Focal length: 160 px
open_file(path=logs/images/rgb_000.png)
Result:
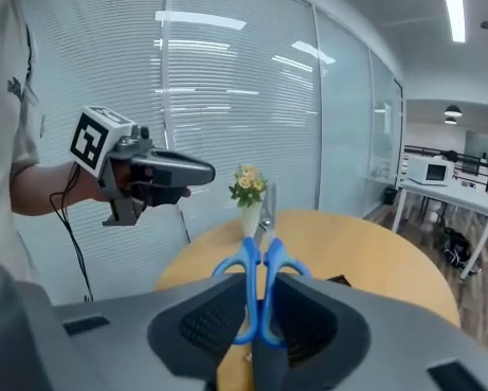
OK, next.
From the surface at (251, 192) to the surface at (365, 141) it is 1848 millimetres.
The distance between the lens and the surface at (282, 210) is 932 millimetres.
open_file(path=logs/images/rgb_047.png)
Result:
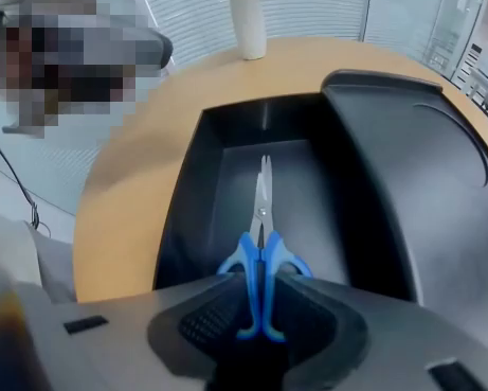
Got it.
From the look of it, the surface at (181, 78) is 382 millimetres from the camera.
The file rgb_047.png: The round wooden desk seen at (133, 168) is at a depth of 245 millimetres.
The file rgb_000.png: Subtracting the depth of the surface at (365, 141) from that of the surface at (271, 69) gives -699 millimetres.
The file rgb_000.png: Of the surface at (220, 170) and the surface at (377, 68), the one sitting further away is the surface at (377, 68).
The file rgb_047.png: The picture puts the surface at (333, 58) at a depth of 284 millimetres.
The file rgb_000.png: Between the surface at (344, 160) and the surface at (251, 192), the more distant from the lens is the surface at (344, 160).
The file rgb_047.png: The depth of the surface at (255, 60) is 338 millimetres.
